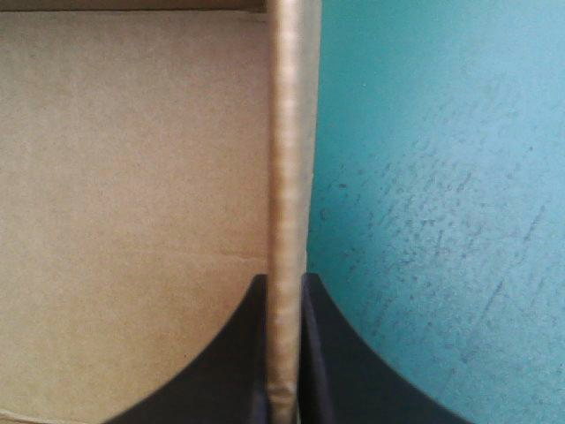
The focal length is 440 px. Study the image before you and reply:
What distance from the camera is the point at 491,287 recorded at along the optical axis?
26.2cm

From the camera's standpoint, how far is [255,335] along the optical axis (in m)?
0.086

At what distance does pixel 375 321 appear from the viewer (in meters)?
0.274

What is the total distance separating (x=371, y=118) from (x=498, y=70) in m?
0.087

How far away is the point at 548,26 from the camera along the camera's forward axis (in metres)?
0.288

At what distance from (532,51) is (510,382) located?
20.6 centimetres

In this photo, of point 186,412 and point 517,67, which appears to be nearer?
point 186,412

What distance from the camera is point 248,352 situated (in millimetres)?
80

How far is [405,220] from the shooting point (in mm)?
285

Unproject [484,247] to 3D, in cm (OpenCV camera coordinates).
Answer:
(12.4, 3.4, 26.8)

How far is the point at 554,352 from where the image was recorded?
0.246 metres

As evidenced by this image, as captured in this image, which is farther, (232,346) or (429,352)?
(429,352)

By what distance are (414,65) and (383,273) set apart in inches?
5.78

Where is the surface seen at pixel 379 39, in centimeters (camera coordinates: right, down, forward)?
(7.2, -11.2, 32.2)

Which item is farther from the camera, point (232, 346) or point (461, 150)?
point (461, 150)

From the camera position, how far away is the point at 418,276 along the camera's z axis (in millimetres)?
274

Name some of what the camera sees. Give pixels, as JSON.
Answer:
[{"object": "tray", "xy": [133, 177]}]

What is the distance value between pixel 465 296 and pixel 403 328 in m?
0.042
